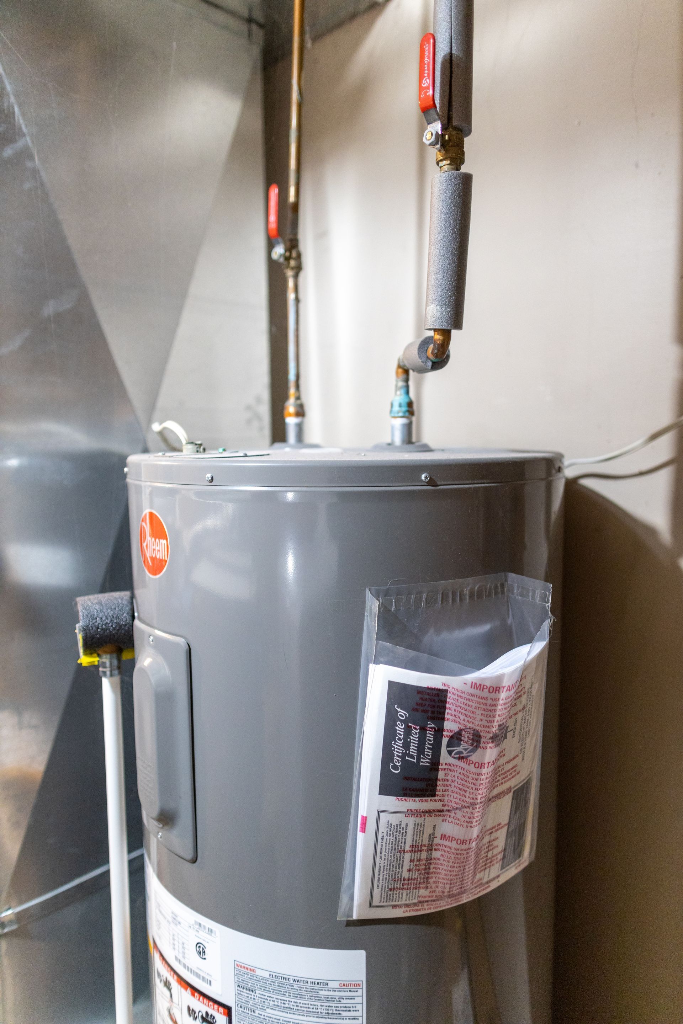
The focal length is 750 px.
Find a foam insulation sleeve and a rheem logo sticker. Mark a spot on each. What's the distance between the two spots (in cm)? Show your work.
Foam insulation sleeve: at (448, 251), depth ~ 90.3 cm
Rheem logo sticker: at (154, 543), depth ~ 89.8 cm
Offset in the image plane ~ 49.9 cm
Depth offset = 90.3 - 89.8 = 0.5 cm
Straight-line distance = sqrt(offset in the image plane**2 + depth offset**2) = sqrt(49.9**2 + 0.5**2) = 49.9 cm
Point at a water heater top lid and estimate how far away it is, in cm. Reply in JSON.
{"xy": [343, 467], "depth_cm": 77.1}
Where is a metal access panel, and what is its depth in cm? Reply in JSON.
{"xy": [164, 737], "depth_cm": 88.0}
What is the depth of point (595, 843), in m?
1.183
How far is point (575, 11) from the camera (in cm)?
113.5
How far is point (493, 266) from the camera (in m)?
1.263
